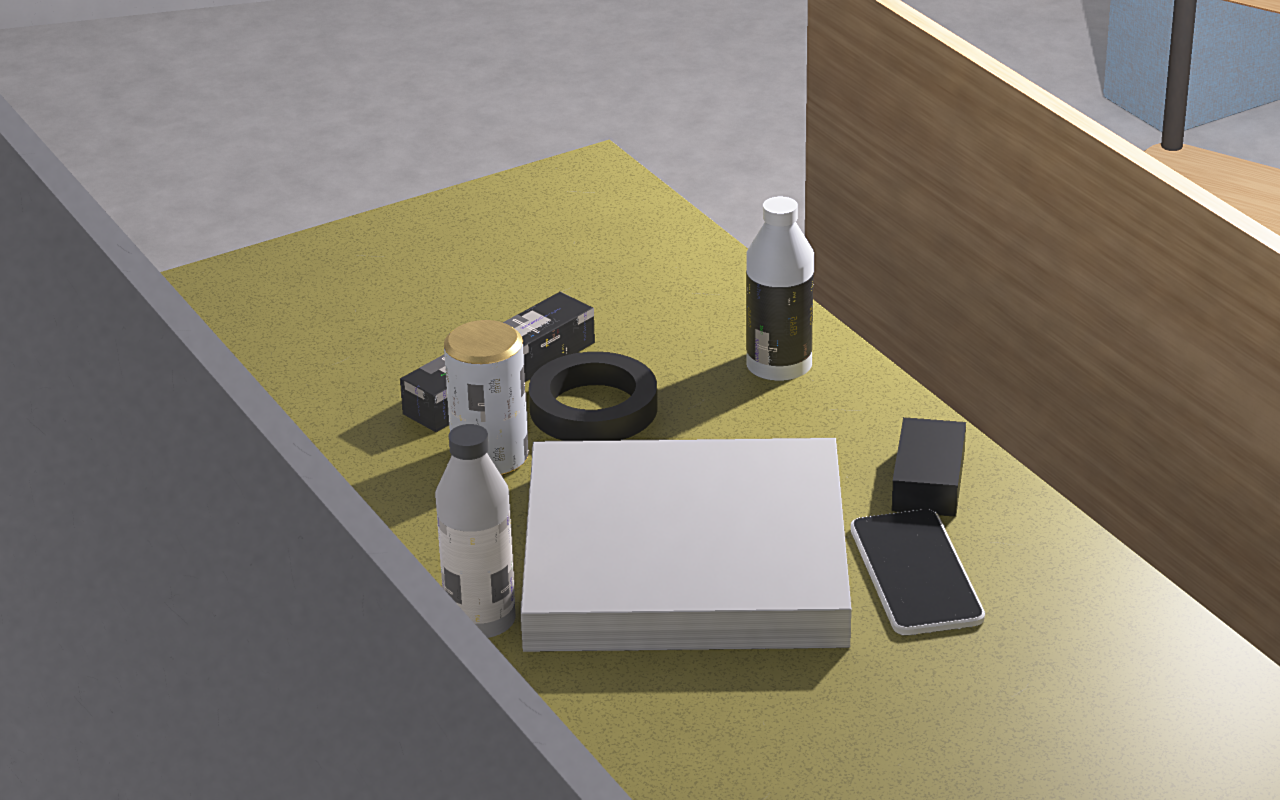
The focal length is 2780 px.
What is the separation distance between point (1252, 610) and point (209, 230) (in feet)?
7.462

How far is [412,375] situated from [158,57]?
8.718 ft

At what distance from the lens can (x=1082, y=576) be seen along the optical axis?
2.242m

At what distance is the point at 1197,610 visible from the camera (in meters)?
2.202

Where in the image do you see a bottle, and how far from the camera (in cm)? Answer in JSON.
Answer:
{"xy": [779, 295], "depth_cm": 244.6}

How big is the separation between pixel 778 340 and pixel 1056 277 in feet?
1.208

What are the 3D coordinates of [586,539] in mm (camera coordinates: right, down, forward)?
(-43, 112, 2233)

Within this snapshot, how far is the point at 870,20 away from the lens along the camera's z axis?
112.42 inches

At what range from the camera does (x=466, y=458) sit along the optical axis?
2.112 m

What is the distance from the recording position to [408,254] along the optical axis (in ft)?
8.848

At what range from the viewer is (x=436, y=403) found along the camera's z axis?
95.30 inches

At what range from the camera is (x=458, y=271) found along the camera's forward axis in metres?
2.668

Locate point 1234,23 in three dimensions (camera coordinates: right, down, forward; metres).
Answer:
(0.976, -0.618, 4.571)

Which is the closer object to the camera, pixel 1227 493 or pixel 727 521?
pixel 727 521

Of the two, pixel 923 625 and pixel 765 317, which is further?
pixel 765 317

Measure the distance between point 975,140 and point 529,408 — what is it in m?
0.580

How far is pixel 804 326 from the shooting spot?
2.474 m

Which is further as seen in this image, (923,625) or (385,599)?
(923,625)
